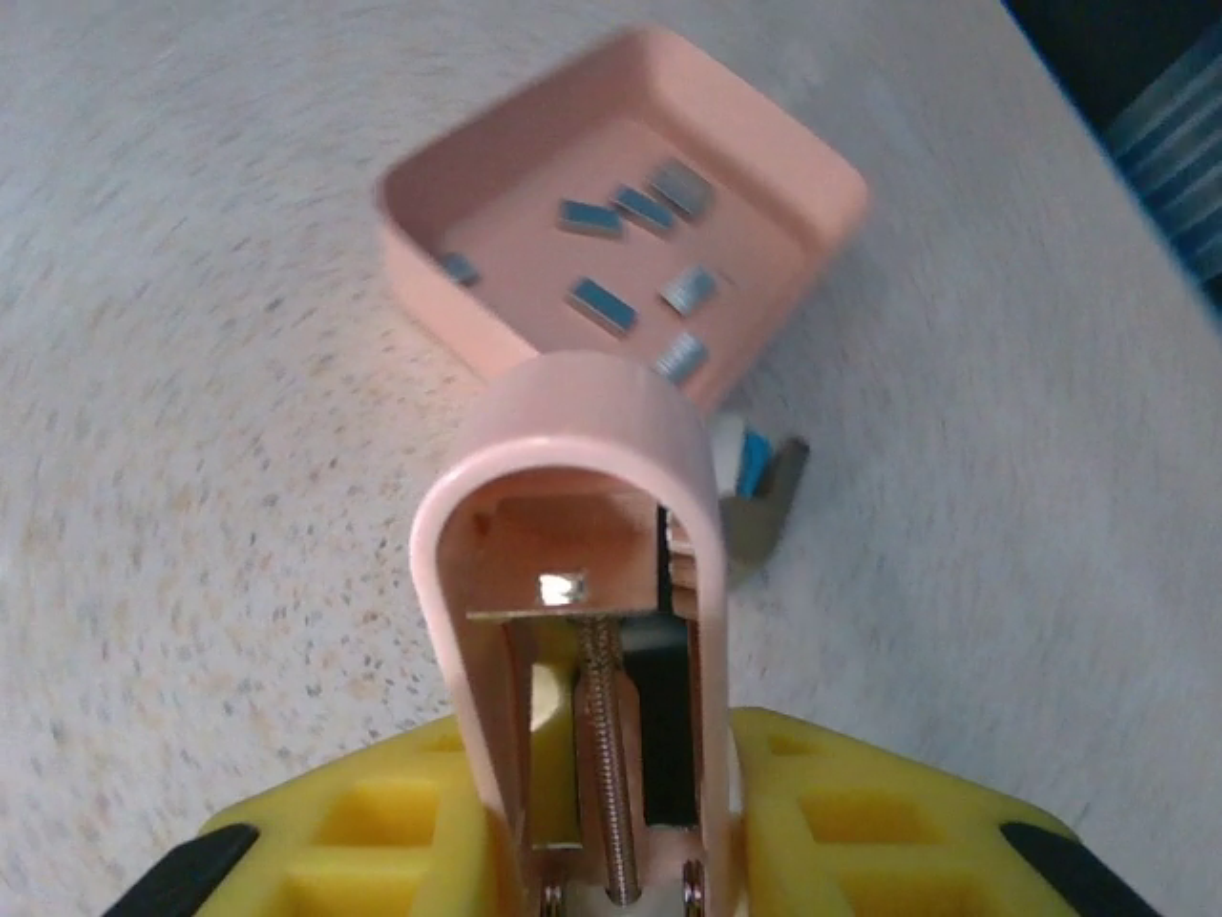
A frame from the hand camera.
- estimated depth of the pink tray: 34.6 cm
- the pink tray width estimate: 14.0 cm
